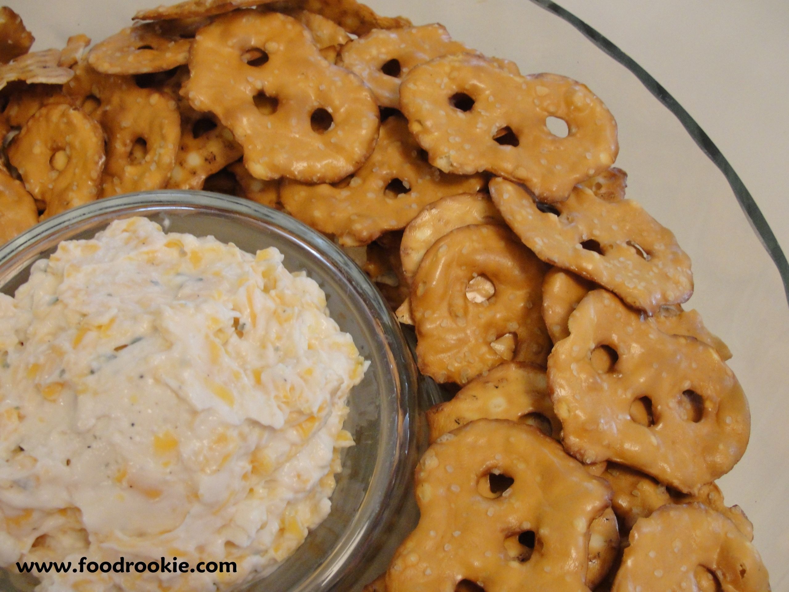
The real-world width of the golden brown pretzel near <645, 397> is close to 2 inches.
